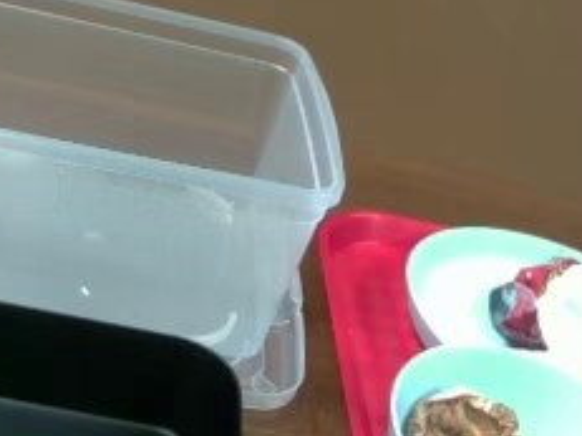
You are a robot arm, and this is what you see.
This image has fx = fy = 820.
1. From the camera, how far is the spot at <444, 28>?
594 millimetres
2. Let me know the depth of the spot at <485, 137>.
642 millimetres
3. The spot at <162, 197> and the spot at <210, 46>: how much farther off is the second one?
148 millimetres
